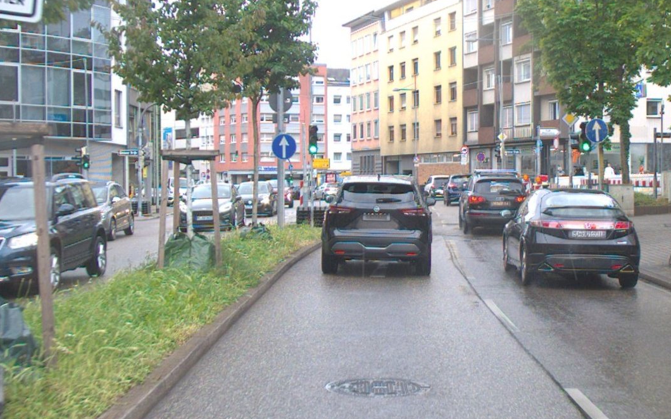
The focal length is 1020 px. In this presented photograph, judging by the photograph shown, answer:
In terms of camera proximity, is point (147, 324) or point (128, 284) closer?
point (147, 324)

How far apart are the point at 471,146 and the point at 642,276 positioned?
195 ft

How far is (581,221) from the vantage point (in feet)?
48.5

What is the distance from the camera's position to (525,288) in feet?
47.9

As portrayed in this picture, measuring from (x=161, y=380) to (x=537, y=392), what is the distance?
2684 millimetres

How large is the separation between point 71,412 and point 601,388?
12.6ft

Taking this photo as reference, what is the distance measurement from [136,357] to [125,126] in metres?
50.9

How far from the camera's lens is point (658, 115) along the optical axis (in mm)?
68446

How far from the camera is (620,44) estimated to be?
83.5 ft

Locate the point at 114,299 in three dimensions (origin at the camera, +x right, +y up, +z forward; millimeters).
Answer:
(-2055, -795, 9735)

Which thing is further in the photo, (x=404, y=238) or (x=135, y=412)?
(x=404, y=238)

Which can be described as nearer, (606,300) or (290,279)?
(606,300)

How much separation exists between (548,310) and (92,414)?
7.41m

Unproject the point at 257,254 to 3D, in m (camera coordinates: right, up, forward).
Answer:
(-1.29, -0.72, 17.16)

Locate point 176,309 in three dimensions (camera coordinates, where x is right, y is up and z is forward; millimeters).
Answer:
(-1530, -924, 10027)

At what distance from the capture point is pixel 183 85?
13.5m

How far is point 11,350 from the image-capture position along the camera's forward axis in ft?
20.2

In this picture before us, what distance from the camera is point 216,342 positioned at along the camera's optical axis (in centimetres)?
942

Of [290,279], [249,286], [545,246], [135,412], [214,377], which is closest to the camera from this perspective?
[135,412]

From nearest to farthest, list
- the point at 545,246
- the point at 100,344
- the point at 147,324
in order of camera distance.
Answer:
1. the point at 100,344
2. the point at 147,324
3. the point at 545,246

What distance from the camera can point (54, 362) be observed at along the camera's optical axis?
6.50m

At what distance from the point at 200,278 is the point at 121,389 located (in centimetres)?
581

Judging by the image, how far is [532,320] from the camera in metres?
11.4
